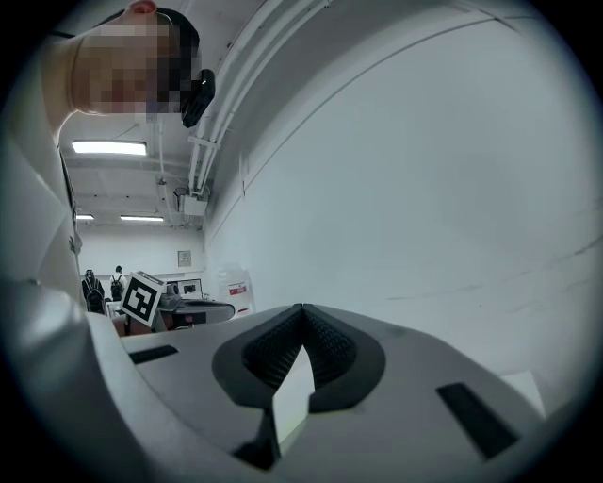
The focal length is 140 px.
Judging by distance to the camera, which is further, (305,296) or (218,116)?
(218,116)

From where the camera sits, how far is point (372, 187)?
20.43 inches

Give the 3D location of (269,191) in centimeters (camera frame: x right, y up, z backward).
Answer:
(-26.1, 37.6, -110.1)

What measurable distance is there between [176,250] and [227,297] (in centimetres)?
463.1

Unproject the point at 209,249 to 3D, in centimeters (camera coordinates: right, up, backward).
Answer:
(-248.0, -29.4, -340.9)

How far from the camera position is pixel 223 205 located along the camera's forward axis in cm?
226.8

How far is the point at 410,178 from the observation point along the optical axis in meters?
0.410

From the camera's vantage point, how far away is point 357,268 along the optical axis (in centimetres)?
56.8

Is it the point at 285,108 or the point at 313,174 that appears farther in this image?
the point at 285,108

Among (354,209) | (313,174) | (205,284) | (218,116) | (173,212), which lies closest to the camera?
(354,209)

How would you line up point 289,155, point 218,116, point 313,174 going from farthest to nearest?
point 218,116, point 289,155, point 313,174

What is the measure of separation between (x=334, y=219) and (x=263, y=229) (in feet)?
2.301

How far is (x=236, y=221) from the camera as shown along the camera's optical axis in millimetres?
1723

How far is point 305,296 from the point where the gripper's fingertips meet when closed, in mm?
745

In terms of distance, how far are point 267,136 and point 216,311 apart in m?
1.550

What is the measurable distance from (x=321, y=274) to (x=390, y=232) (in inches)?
15.28

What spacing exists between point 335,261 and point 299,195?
0.455 meters

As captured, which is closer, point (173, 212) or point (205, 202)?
point (205, 202)

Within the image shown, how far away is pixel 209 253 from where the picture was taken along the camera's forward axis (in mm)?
3474

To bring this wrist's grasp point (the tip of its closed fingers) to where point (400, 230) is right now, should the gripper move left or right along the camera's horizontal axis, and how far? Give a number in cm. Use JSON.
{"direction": "right", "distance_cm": 35.7}

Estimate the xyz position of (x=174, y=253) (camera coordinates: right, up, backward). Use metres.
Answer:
(-4.457, -0.516, -3.972)

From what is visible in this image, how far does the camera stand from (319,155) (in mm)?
722

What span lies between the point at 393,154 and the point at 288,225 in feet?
2.258

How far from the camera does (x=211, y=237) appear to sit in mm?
3187

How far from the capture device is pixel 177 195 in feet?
7.704

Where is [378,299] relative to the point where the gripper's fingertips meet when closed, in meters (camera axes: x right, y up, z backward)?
(0.305, -0.186, -0.387)

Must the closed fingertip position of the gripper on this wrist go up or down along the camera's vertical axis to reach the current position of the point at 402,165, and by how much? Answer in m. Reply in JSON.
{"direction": "up", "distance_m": 0.322}
